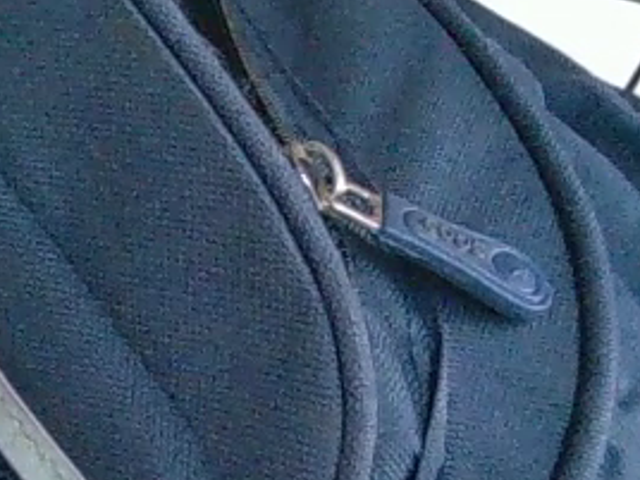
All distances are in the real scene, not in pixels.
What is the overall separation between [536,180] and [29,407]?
9.7 cm

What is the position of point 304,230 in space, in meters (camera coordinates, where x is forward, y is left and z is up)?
(0.130, 0.002, 0.001)

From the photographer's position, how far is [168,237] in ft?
0.442

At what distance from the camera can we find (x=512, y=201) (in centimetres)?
17.1

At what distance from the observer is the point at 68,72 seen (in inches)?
5.46

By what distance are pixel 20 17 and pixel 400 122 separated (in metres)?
0.070

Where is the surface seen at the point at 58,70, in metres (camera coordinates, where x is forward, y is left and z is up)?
(0.139, 0.039, 0.025)

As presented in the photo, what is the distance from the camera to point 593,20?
43.9cm

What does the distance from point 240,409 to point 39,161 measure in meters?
0.049

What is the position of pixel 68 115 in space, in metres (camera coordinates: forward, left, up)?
(0.139, 0.038, 0.018)

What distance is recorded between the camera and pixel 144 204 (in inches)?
5.35

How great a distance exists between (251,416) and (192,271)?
2.2 cm

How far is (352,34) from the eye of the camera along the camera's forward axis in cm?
19.1

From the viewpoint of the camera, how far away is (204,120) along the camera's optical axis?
0.435 ft

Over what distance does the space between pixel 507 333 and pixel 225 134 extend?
62 mm

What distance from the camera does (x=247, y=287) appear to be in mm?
131

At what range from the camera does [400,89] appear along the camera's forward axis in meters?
0.182
